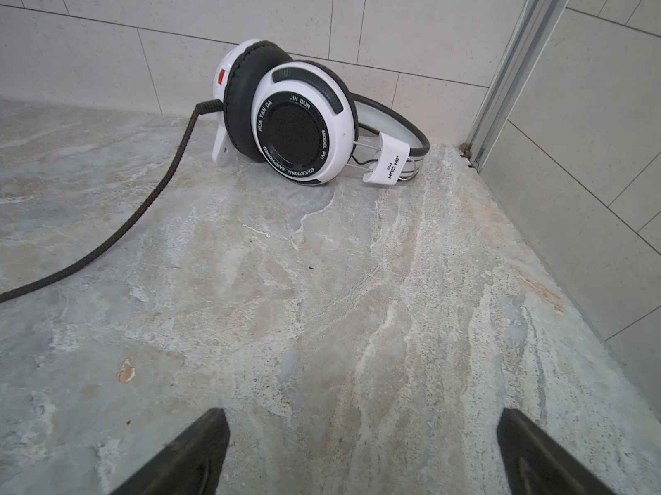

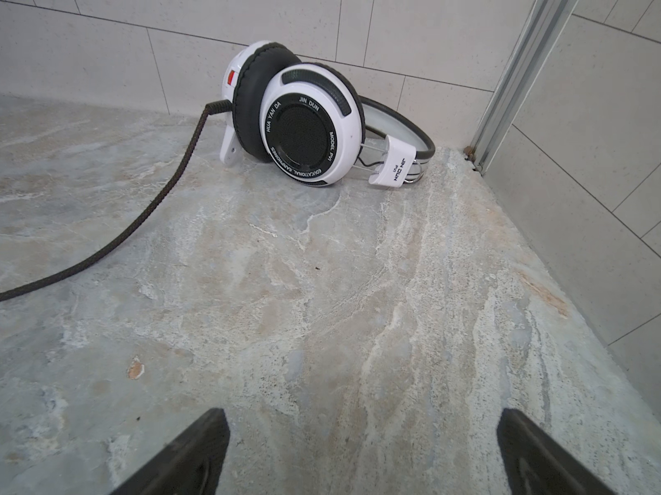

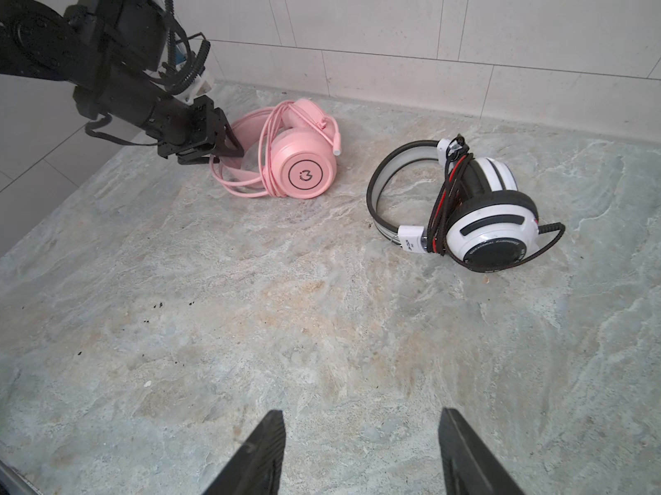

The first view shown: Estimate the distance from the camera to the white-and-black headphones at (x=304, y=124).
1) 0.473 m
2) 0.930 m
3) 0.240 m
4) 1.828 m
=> 3)
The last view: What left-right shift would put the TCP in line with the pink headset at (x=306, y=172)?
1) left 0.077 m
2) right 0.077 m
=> 1)
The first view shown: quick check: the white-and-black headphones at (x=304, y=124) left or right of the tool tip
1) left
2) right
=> 1)
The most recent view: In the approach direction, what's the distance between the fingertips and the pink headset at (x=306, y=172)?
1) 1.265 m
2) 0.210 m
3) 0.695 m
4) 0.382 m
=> 4)
